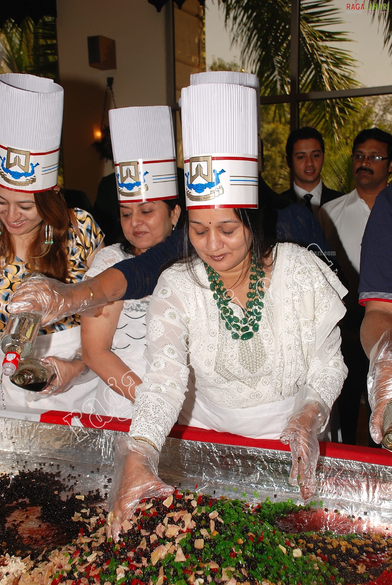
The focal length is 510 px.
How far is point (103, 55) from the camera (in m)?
4.707
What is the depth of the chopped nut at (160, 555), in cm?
109.7
